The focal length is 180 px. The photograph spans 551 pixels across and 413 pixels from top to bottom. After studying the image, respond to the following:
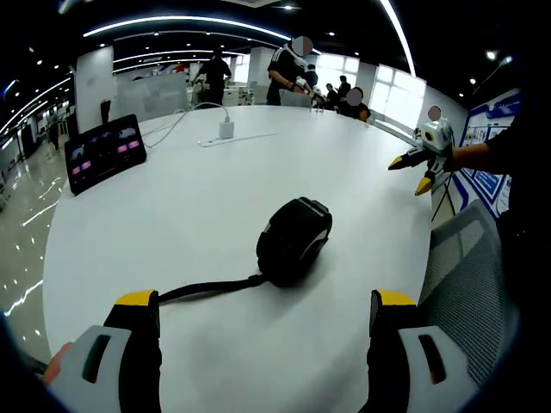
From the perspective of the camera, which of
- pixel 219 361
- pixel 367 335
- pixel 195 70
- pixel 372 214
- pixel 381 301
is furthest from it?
pixel 195 70

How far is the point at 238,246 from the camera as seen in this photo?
22.9cm

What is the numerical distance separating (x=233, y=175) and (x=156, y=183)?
16.2 cm

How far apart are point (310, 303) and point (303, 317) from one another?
19 mm

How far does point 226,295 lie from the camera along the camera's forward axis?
0.571 feet

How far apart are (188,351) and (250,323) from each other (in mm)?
70

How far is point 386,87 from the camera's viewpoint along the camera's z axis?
137.06 inches

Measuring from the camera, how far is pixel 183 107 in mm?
896

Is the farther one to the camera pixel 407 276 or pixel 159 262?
pixel 407 276

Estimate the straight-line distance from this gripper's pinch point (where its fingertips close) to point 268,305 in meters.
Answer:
0.07

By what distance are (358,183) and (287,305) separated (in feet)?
1.17

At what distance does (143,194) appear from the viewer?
28.0 cm

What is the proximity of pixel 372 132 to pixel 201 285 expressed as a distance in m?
1.52

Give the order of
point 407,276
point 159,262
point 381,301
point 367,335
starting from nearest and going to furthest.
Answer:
1. point 381,301
2. point 367,335
3. point 159,262
4. point 407,276

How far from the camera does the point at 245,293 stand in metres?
0.18

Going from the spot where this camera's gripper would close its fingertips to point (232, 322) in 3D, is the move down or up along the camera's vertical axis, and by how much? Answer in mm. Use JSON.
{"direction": "down", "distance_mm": 52}

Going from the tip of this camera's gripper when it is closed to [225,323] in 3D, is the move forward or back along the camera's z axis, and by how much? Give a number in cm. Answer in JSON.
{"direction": "forward", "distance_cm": 3.4}

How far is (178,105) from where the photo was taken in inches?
34.22

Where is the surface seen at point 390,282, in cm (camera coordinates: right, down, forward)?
(17.3, 10.6, 20.8)

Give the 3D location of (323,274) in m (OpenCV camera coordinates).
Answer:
(0.065, 0.081, 0.210)

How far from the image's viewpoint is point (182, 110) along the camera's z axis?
2.938 ft

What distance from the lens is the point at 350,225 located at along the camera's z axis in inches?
11.46

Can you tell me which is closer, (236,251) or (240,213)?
(236,251)

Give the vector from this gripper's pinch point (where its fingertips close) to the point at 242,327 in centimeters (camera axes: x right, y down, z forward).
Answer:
(-3.1, 5.6, 3.4)

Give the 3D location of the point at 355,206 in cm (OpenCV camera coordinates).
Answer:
(16.9, -0.7, 34.1)

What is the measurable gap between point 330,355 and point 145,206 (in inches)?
13.15

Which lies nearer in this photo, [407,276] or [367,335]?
[367,335]
